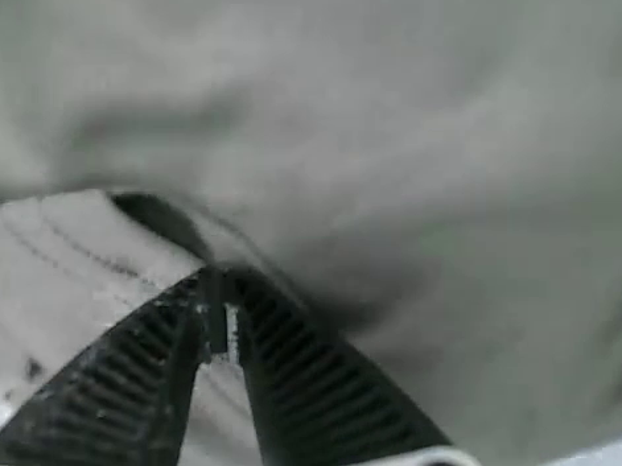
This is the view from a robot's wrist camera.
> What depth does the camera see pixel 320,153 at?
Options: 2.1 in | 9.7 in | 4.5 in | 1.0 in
4.5 in
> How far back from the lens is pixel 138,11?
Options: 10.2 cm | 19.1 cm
10.2 cm
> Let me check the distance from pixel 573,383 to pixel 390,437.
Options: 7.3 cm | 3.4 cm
7.3 cm
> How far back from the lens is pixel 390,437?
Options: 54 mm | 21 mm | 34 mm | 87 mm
87 mm
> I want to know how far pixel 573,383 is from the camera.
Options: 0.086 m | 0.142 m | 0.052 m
0.142 m
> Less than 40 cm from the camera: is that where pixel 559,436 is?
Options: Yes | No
Yes
